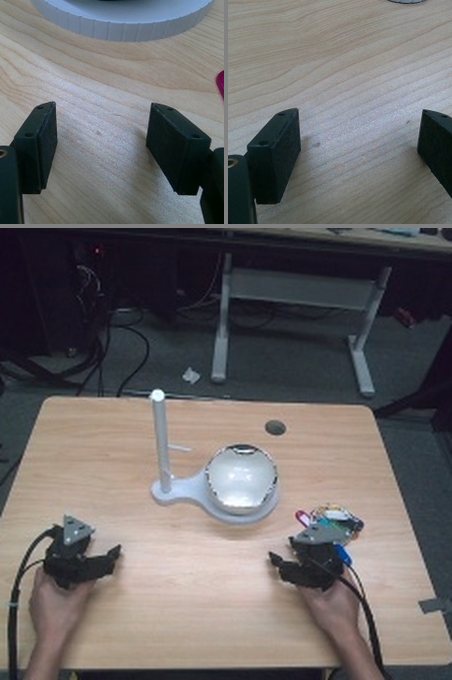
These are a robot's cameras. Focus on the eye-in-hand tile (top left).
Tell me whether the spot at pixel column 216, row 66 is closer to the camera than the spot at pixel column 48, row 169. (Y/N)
N
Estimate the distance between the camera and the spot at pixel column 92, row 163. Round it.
4 inches
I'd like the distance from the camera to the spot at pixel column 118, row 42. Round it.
6 inches
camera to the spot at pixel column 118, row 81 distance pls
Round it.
5 inches
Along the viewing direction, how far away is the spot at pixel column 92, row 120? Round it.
5 inches
